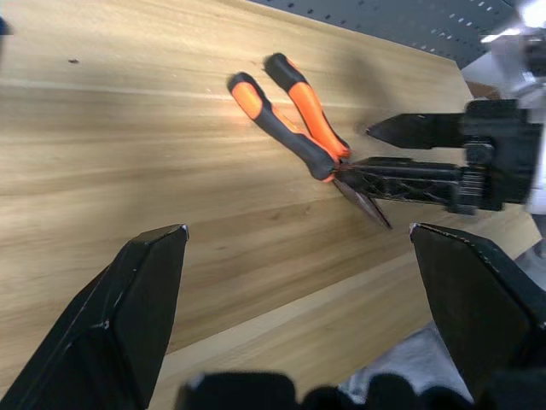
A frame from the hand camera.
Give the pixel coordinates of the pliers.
(310,109)

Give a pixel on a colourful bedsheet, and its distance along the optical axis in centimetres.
Colourful bedsheet not found.

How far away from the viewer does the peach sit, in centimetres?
No peach in this image.

